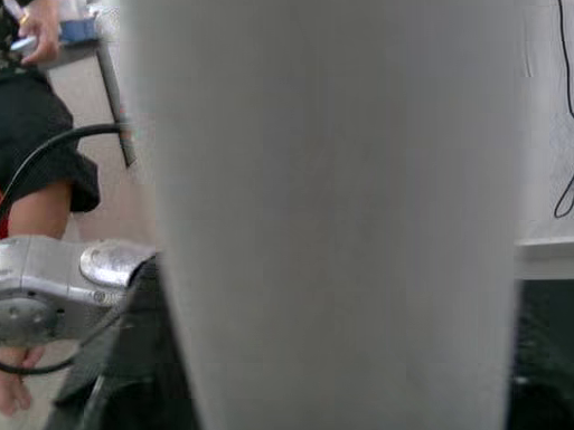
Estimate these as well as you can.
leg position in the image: (x=336, y=202)
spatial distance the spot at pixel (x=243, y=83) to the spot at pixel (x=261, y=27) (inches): 0.2
